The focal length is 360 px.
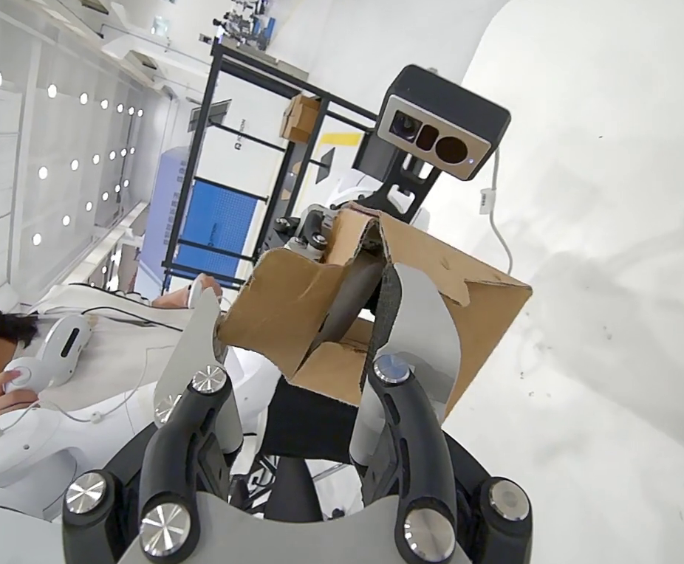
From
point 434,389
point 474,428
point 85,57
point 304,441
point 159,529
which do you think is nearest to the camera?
point 159,529

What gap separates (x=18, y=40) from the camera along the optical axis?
3310mm

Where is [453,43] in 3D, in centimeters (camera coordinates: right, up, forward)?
(56.3, 123.5, 183.4)

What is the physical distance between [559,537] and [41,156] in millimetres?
5764

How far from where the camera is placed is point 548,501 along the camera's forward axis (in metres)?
0.330

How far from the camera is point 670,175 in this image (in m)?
0.304

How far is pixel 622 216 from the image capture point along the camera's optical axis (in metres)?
0.334

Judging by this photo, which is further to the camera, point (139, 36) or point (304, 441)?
point (139, 36)

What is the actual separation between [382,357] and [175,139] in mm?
6277

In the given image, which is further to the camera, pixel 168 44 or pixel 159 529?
pixel 168 44

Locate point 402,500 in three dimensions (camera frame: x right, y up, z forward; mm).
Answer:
(10, -40, 63)

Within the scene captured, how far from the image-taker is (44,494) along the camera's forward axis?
36.6cm

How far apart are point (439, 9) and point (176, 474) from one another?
8.561ft

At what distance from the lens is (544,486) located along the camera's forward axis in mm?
338

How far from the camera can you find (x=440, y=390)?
0.091 metres

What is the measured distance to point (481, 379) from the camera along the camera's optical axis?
0.438 metres

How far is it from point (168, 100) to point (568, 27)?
619.5cm
